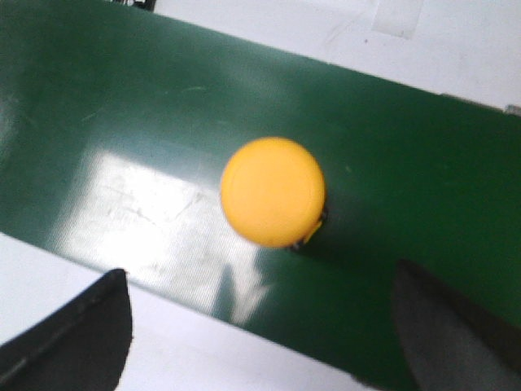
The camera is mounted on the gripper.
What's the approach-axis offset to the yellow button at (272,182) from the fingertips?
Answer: about 2.3 centimetres
